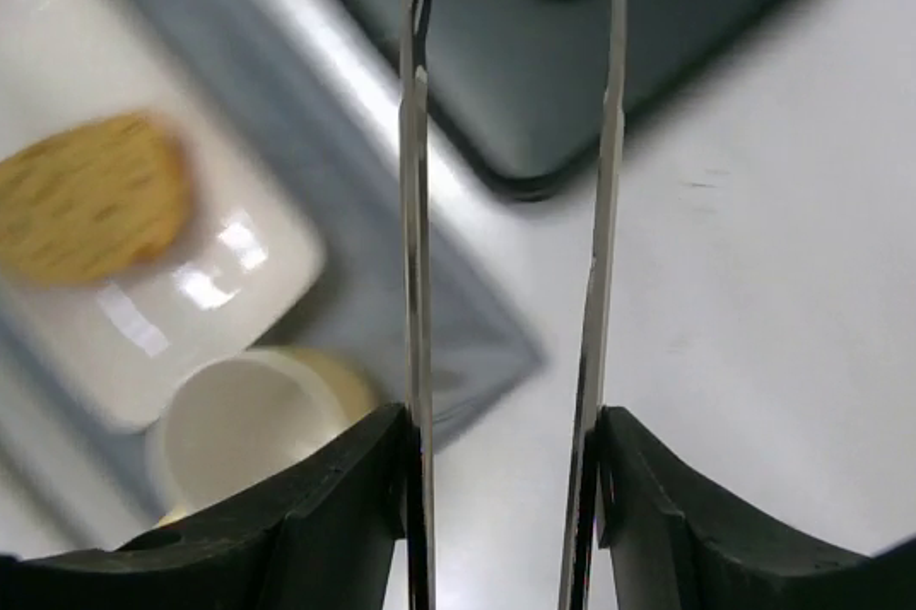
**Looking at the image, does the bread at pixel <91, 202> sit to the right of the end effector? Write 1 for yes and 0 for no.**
0

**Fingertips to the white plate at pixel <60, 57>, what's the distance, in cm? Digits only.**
36.4

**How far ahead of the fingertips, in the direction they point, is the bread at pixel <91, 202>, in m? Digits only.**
0.189

